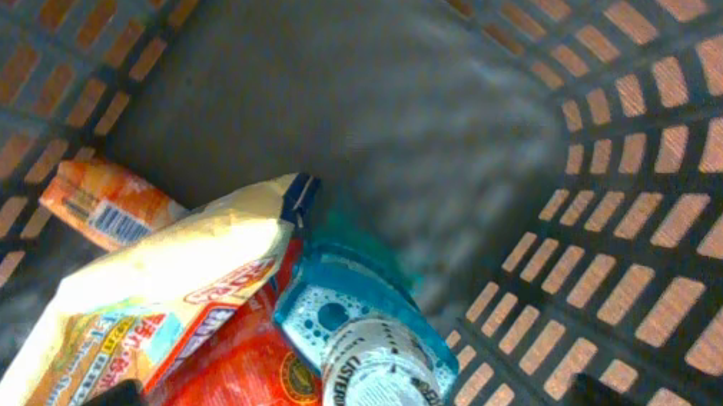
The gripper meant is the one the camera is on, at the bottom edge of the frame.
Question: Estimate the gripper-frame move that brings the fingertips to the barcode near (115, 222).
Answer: 12.3 cm to the left, 2.3 cm down, 14.2 cm forward

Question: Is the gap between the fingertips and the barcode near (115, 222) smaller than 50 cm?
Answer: Yes

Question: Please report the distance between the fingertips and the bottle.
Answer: 3.8 cm

